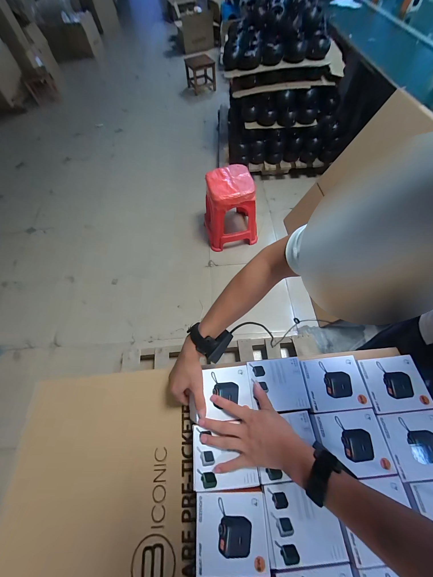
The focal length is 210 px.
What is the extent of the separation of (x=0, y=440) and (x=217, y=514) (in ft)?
4.174

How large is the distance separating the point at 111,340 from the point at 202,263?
0.727 meters

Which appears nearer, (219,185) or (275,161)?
(219,185)

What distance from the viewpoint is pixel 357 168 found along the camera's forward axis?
4.122ft

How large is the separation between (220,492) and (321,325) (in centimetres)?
104.0

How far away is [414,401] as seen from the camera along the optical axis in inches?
15.88

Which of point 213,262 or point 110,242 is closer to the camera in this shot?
point 213,262

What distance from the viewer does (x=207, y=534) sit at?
0.340 m

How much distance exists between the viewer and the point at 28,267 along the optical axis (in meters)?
1.565

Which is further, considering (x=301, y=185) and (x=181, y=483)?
(x=301, y=185)

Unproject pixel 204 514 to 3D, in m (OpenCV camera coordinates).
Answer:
(-0.020, 0.372, 0.351)

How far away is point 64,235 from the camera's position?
163.6cm

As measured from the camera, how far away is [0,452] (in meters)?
1.028

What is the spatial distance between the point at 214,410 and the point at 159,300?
0.999 metres

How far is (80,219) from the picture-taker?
1.580 m

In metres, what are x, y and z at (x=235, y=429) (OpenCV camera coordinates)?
(0.034, 0.258, 0.389)

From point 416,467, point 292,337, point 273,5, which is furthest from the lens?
point 273,5

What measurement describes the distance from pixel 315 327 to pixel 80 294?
144.9cm

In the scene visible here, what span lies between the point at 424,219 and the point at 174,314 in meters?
1.203

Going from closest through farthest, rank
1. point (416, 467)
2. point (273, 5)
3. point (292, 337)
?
point (416, 467) < point (292, 337) < point (273, 5)

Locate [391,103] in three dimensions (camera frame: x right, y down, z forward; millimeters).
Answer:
(816, -867, 998)

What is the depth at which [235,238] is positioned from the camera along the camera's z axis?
143.9cm

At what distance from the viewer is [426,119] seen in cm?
101.8
